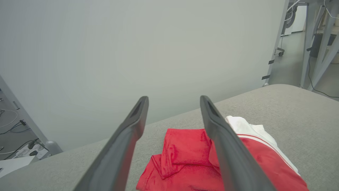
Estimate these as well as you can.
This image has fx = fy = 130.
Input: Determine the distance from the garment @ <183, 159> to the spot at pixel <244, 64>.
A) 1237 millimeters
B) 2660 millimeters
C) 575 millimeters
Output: C) 575 millimeters
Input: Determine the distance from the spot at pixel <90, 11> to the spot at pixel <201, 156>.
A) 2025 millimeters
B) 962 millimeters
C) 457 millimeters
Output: C) 457 millimeters
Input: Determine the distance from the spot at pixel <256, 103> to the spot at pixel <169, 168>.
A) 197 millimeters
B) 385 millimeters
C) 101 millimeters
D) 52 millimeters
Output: B) 385 millimeters
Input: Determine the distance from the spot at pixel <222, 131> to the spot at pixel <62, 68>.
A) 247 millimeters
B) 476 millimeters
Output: B) 476 millimeters
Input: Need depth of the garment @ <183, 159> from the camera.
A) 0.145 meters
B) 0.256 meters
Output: B) 0.256 meters
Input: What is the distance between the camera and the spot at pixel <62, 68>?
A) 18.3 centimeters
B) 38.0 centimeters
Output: B) 38.0 centimeters
